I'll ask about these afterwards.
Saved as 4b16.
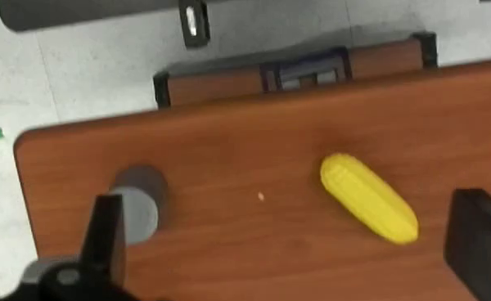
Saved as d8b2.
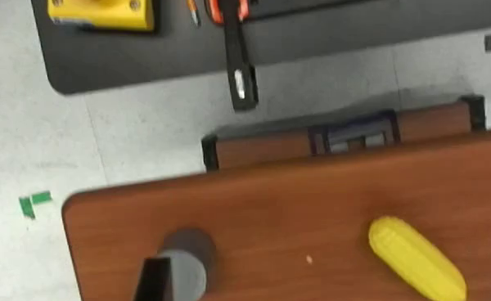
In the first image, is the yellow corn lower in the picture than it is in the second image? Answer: No.
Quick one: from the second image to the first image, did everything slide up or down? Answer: Up.
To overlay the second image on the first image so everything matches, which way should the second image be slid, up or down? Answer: Up.
